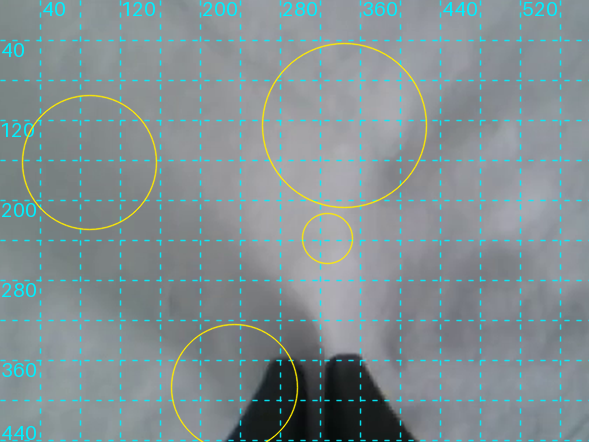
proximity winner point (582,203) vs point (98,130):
point (582,203)
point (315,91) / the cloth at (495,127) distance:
31 mm
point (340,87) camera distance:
118 mm
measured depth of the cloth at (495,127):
111 mm
